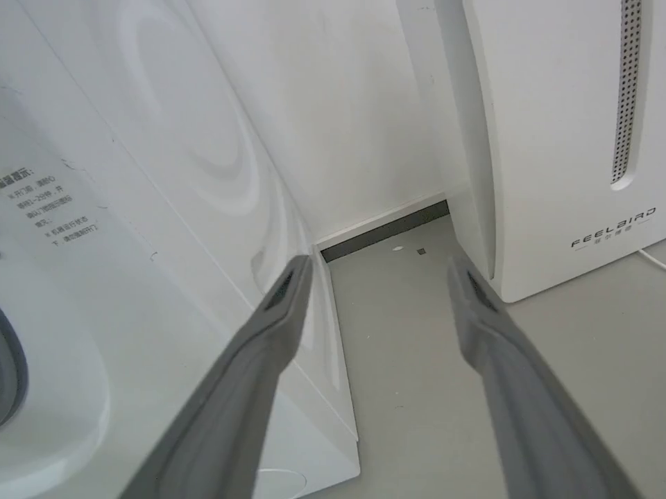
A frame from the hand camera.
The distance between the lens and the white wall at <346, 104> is 0.689 m.
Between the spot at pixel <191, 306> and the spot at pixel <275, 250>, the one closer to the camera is the spot at pixel <191, 306>.
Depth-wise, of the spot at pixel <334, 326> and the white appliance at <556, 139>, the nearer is the white appliance at <556, 139>.
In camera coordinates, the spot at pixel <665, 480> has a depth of 0.322 m.
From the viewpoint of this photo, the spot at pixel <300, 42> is 0.627 m away.
